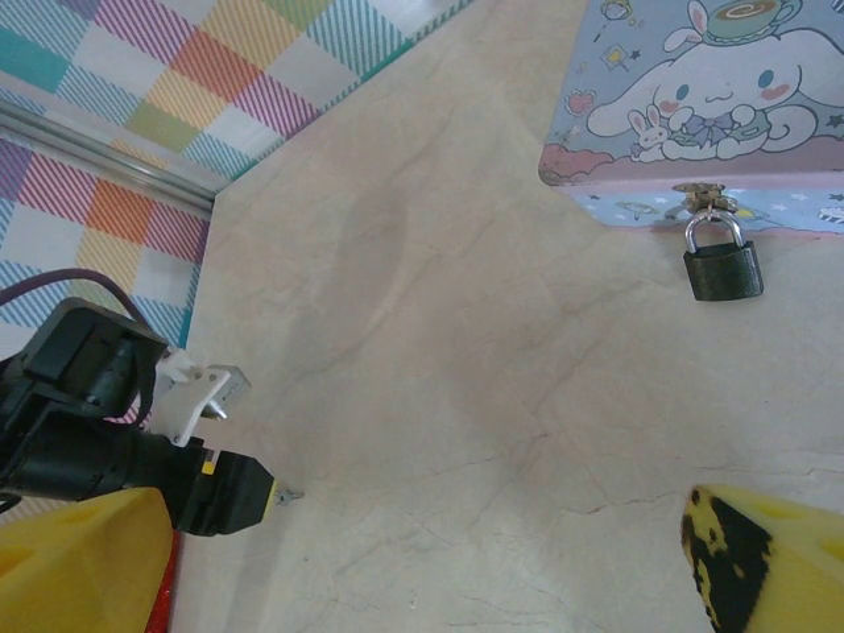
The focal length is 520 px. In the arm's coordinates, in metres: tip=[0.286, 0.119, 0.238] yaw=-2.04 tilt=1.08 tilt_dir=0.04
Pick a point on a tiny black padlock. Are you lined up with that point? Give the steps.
Tiny black padlock: at (722, 271)
Where the gripper would land, going straight down: (746, 532)
Gap right in the image: about 0.025 m (measured in the arm's xy plane; from this camera angle, the point appears left of the landing spot)
Gap up in the image: about 0.121 m
Image right, in the arm's axes = (cos(yaw), sin(yaw)) = (cos(-2.04), sin(-2.04)) = (-0.452, -0.892)
Image up, in the arm's axes = (-sin(yaw), cos(yaw)) = (0.892, -0.452)
Move = gap right * image right + gap up * image up = 0.025 * (-0.452, -0.892) + 0.121 * (0.892, -0.452) = (0.097, -0.077) m
Goal = tip + move = (0.286, 0.119) + (0.097, -0.077) = (0.383, 0.042) m
Length of the move = sqrt(0.097^2 + (-0.077)^2) = 0.124 m
Lined up (within 0.02 m)? 0.124 >= 0.02, so no
